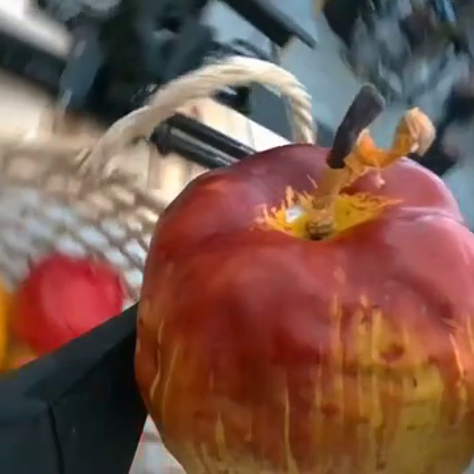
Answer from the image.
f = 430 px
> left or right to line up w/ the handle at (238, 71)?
From what I can see, left.
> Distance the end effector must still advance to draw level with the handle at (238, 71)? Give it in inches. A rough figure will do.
5 in along the approach axis.
